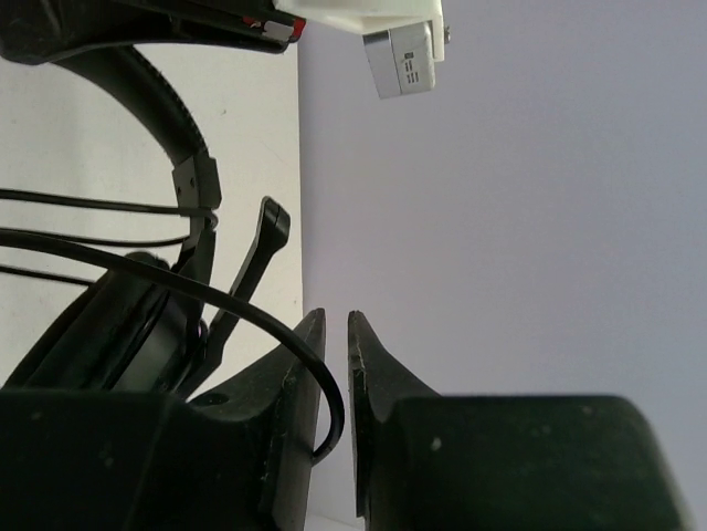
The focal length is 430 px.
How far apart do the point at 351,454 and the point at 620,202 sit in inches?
21.89

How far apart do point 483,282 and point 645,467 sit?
0.59 metres

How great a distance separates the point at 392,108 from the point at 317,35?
174 millimetres

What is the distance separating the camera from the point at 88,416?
0.03 metres

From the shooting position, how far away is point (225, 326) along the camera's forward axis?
18.5cm

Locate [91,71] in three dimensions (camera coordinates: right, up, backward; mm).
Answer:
(-113, 86, -184)

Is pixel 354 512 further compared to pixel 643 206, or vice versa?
pixel 354 512

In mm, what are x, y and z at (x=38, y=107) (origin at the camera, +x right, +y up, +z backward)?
(-257, 134, -348)

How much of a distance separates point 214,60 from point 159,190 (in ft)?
0.60

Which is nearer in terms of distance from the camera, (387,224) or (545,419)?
(545,419)

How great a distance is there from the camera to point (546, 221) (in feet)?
1.84

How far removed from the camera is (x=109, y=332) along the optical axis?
0.498 ft

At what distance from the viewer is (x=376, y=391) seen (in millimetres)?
80

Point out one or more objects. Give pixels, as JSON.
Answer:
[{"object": "thin dark cord", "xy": [133, 271]}]

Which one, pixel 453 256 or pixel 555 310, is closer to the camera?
pixel 555 310

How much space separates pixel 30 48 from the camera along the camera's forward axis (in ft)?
0.55

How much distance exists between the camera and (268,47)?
15.6 centimetres

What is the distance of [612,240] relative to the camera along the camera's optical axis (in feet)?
1.73
